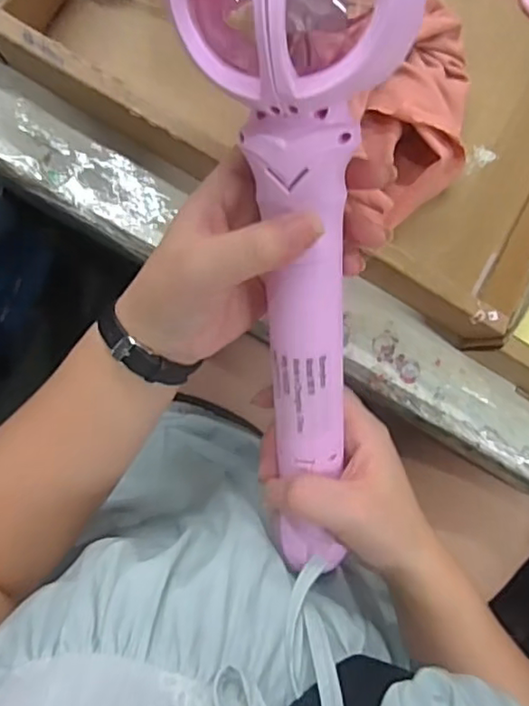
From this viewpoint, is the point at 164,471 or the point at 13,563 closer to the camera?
the point at 13,563

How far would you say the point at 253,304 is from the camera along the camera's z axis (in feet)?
1.009

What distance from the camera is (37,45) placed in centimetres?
32.0

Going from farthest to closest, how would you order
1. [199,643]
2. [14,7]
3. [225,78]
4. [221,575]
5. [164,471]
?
1. [164,471]
2. [14,7]
3. [221,575]
4. [199,643]
5. [225,78]

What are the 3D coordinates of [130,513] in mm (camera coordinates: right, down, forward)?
(-91, 107, 433)

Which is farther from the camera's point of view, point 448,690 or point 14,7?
point 14,7

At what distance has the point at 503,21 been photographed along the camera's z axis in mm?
408

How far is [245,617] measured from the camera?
0.284m

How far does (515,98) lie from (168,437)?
1.149 ft

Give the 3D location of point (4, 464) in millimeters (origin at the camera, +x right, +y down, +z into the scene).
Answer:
(-138, 57, 333)

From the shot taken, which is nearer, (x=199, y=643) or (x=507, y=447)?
(x=199, y=643)

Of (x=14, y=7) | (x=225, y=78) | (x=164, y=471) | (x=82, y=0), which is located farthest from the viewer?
(x=164, y=471)

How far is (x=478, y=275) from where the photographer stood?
0.400 meters

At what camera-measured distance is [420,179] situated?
14.71 inches

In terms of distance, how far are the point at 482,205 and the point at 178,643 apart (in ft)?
1.047

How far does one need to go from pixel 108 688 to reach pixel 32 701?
26mm

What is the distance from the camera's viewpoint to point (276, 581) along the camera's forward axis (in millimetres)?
313

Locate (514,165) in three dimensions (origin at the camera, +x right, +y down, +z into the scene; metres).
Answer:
(0.175, -0.131, 0.407)

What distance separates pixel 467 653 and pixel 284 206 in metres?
0.269

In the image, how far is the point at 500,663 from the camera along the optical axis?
1.186 ft

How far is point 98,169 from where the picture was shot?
1.255 feet

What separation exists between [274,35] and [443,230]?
0.774ft

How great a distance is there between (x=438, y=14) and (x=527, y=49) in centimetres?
8.3
